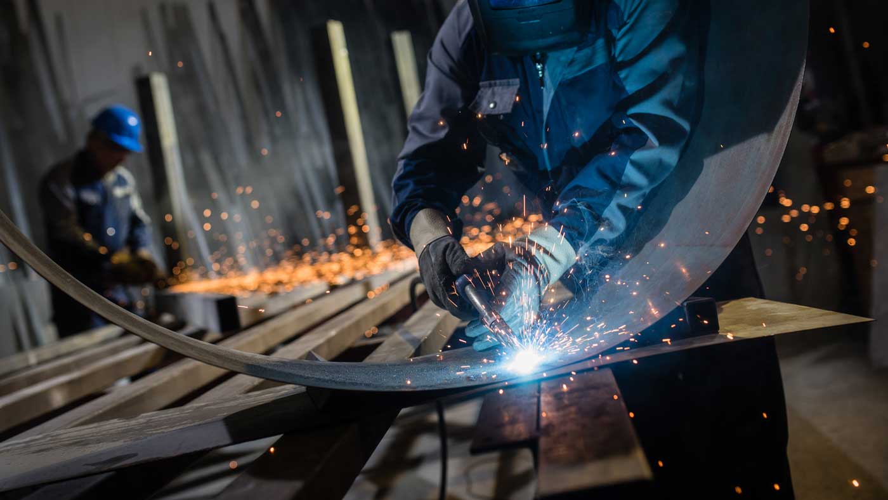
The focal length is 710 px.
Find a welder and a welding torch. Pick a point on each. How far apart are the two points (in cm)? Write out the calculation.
Welder: pixel (99, 220), depth ~ 329.8 cm
Welding torch: pixel (485, 310), depth ~ 118.3 cm
Offset across the image ~ 168.8 cm
Depth offset = 329.8 - 118.3 = 211.5 cm
Distance = sqrt(offset across the image**2 + depth offset**2) = sqrt(168.8**2 + 211.5**2) = 270.6 cm
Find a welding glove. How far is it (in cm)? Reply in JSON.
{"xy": [522, 280], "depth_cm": 122.8}
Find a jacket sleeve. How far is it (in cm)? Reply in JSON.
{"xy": [66, 222], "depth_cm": 305.0}
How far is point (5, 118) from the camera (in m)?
4.41
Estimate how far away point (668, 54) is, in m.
1.20
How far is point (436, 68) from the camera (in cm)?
126.6
